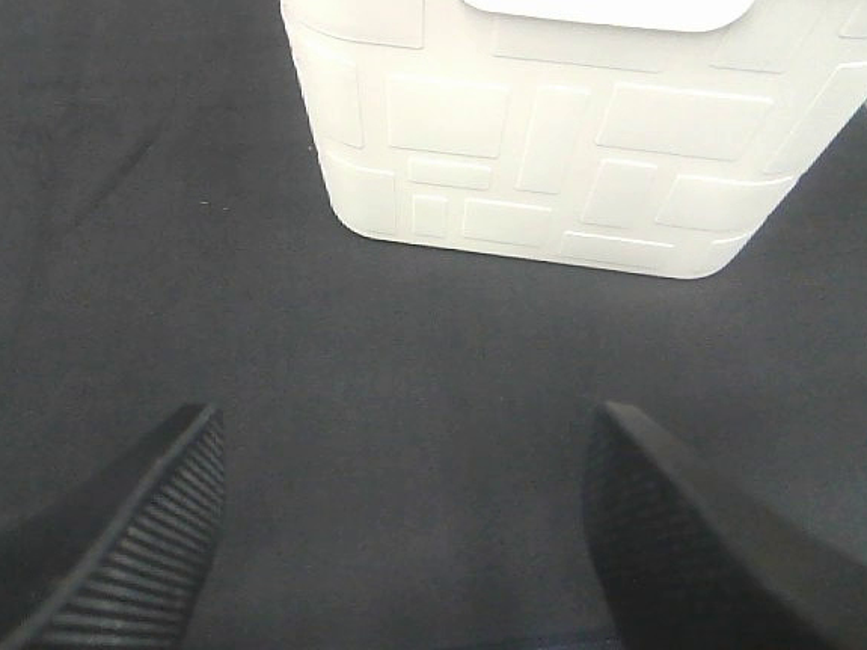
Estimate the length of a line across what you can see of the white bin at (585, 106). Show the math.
Real size ≈ 20.4 cm
Opposite edges: (297, 77), (842, 127)
Apparent size = √((842 - 297)² + (127 - 77)²) = 547 px
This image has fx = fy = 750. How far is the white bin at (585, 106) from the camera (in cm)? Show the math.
Distance = focal length · real size / apparent size = 750 · 20.4 / 547 = 28.0 cm
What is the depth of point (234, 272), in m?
0.384
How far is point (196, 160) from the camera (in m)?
0.426
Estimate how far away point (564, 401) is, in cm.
34.4
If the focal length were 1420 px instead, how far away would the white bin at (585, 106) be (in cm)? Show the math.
Distance = focal length · real size / apparent size = 1420 · 20.4 / 547 = 53.0 cm
